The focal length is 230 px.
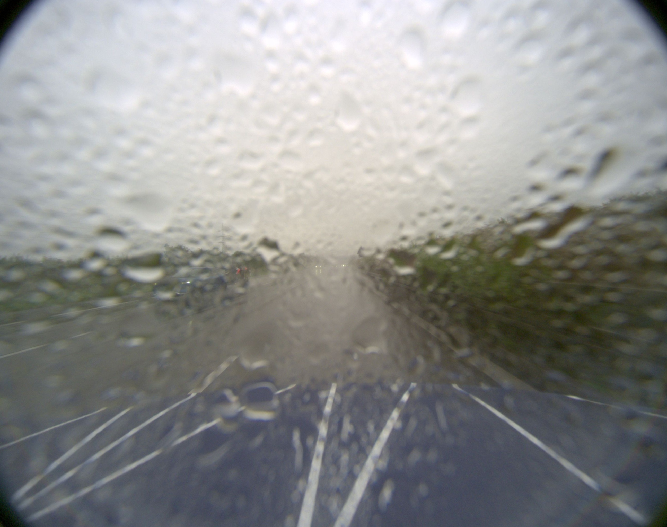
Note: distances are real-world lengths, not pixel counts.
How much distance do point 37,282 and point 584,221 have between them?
24504mm

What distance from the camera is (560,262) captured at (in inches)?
127

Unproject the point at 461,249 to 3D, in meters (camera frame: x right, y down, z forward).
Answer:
(2.96, -0.38, 5.47)

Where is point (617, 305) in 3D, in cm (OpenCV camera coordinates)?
(393, 55, 326)

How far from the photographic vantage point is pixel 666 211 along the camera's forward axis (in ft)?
8.52

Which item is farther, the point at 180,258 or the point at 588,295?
the point at 180,258

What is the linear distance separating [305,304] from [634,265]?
821 centimetres

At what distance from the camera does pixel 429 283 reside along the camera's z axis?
23.0 ft

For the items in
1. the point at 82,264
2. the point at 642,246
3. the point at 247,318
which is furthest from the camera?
the point at 82,264

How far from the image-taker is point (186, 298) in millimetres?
11150

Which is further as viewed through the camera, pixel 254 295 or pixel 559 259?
pixel 254 295

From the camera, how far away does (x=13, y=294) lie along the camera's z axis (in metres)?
12.6

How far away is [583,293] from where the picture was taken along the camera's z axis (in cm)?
304

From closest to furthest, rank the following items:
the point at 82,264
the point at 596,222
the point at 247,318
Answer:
the point at 596,222 → the point at 247,318 → the point at 82,264

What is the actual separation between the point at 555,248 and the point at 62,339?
35.1 feet

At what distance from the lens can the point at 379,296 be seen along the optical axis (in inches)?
449

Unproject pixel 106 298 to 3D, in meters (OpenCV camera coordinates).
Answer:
(-13.95, 1.97, 14.29)

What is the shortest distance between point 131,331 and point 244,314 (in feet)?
9.79

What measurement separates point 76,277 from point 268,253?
137ft

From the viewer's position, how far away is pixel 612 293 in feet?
9.59

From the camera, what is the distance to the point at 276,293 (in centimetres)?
1331

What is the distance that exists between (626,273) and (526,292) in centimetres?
100
